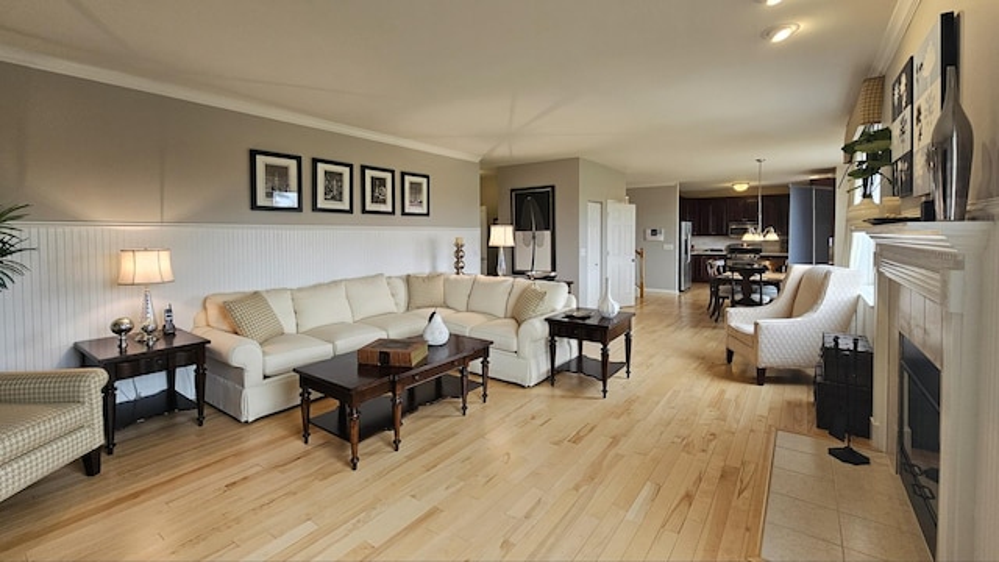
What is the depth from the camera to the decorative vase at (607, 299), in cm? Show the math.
Opposite edges: (604, 278), (618, 314)
Actual size across the view ≈ 33.8 cm
Size in pixels = √((618 - 604)² + (314 - 278)²) = 39 px
Focal length ≈ 470 px
Depth = focal length × actual size / size in pixels = 470 × 33.8 / 39 = 407.3 cm
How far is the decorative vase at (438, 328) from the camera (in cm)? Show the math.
Opposite edges: (435, 310), (435, 346)
Actual size across the view ≈ 27.5 cm
Size in pixels = 346 - 310 = 36 px
Depth = focal length × actual size / size in pixels = 470 × 27.5 / 36 = 359.0 cm
